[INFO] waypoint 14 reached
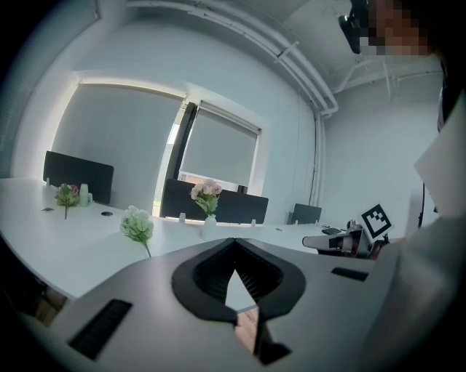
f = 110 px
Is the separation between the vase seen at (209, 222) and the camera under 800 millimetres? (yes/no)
Yes.
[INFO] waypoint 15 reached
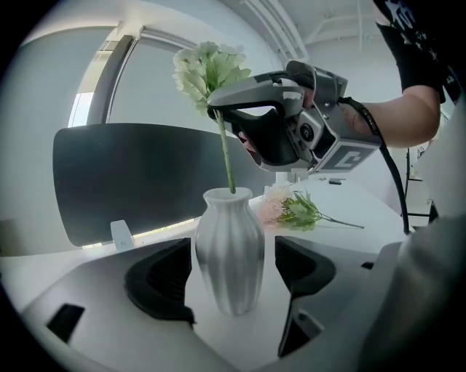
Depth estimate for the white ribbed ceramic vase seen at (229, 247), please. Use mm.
64
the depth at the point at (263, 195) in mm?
515
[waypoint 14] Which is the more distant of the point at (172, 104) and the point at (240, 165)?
point at (240, 165)
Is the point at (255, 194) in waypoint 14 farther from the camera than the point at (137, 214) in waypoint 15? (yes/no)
Yes.
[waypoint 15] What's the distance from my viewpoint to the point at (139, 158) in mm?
176
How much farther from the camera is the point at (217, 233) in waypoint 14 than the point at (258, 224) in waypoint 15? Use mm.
550
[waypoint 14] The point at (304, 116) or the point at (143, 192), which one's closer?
point at (143, 192)
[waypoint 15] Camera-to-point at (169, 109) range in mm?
401
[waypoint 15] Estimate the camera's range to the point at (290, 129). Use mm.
118
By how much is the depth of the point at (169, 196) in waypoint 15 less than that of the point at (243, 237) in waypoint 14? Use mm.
387
